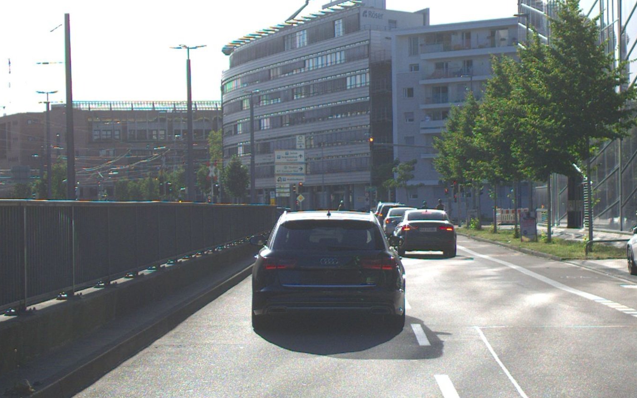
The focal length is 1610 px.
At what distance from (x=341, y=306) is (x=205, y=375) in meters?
4.38

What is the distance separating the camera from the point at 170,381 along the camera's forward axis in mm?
13418

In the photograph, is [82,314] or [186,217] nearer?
[82,314]

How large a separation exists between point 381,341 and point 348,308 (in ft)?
2.54

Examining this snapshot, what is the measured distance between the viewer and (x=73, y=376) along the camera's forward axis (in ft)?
40.8

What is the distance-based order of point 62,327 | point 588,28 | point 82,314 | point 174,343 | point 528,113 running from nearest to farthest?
point 62,327
point 82,314
point 174,343
point 588,28
point 528,113

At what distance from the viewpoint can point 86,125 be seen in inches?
2581

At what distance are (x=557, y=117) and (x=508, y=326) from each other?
27920mm

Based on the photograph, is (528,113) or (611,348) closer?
(611,348)

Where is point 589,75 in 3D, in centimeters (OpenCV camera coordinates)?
(760, -344, 4521)

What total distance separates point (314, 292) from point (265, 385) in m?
4.91

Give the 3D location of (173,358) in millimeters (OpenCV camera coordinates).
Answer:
(-1371, 1509, 15339)

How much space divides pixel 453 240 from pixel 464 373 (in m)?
32.8

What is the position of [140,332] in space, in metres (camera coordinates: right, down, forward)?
(-1.83, 1.36, 16.55)

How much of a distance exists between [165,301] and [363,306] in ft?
13.5

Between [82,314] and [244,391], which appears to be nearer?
[244,391]

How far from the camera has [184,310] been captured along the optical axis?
19.9m

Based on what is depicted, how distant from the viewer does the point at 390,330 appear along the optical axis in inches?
732

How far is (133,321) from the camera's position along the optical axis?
18037 millimetres

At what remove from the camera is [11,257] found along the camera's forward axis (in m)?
13.5

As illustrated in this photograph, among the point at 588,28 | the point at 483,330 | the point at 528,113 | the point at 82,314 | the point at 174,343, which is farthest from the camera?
the point at 528,113

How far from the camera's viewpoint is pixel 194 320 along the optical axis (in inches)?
785

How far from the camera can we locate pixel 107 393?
1257 centimetres
